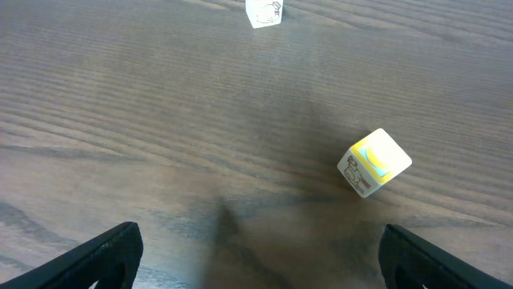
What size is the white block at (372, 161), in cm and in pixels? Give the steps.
Actual size: about 4.1 cm
Edge pixels: (347, 180), (397, 143)
Apparent size = sqrt((397 - 347)^2 + (180 - 143)^2) = 62 px
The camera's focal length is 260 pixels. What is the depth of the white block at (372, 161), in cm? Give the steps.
Distance = focal length * actual size / apparent size = 260 * 4.1 / 62 = 17.2 cm
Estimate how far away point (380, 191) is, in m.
0.187
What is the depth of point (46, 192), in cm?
18.3
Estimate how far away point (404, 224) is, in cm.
17.7
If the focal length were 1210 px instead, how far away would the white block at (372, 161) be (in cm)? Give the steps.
Distance = focal length * actual size / apparent size = 1210 * 4.1 / 62 = 80.0 cm
